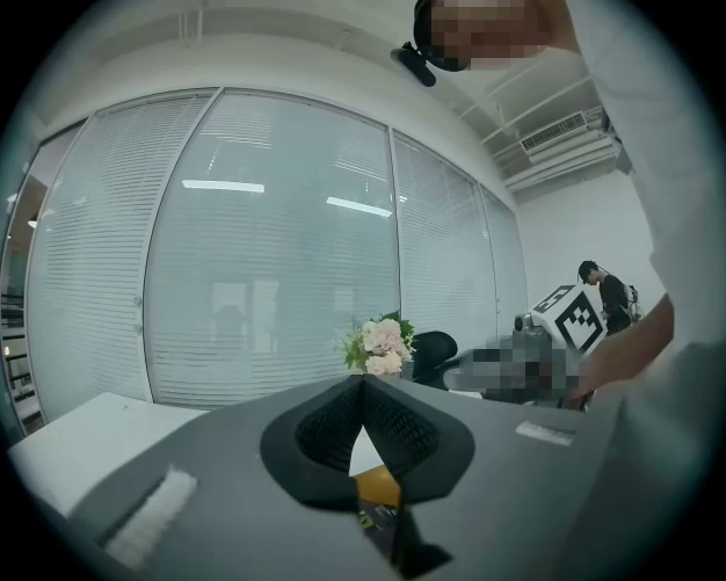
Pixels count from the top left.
does the camera sit more than 10 inches from the spot at pixel (x=203, y=291)
(1) No (2) Yes
Answer:
2
Given 20 inches, is the spot at pixel (x=387, y=145) nearer the camera than that?
(1) No (2) Yes
Answer:
1
The spot at pixel (x=329, y=322) is how far from the spot at pixel (x=363, y=168)?
(1) 12 inches (2) 20 inches (3) 31 inches
Answer:
3
